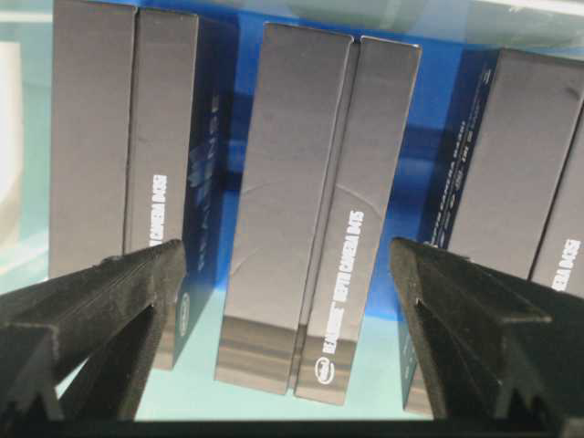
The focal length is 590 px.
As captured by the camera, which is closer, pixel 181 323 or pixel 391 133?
pixel 391 133

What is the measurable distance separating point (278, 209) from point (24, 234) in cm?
15.2

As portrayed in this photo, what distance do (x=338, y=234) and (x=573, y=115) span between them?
89mm

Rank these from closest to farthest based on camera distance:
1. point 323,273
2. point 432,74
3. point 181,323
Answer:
point 323,273 < point 181,323 < point 432,74

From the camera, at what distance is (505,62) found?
19.5 cm

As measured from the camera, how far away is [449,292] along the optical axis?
12.0 cm

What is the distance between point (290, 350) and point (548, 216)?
10.8 centimetres

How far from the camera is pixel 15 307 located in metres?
0.101

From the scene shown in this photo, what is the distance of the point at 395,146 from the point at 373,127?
0.010m

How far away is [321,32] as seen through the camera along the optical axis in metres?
0.198

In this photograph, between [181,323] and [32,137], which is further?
[32,137]

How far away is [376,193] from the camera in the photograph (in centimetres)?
21.3

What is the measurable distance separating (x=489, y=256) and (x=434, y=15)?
8.6 cm

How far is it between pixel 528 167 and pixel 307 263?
0.085 m

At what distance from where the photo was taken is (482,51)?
227mm

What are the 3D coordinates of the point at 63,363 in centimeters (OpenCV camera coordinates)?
(-3.7, 2.2, 9.6)

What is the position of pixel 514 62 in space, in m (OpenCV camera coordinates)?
(0.074, -0.054, 0.195)

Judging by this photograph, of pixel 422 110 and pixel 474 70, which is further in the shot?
pixel 422 110

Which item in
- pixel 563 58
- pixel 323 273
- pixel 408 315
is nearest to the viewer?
pixel 408 315

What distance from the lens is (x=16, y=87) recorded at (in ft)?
0.874

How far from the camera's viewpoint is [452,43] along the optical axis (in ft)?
0.903

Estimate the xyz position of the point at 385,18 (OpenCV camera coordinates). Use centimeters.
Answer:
(3.6, -7.8, 22.0)

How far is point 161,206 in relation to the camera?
0.751 ft
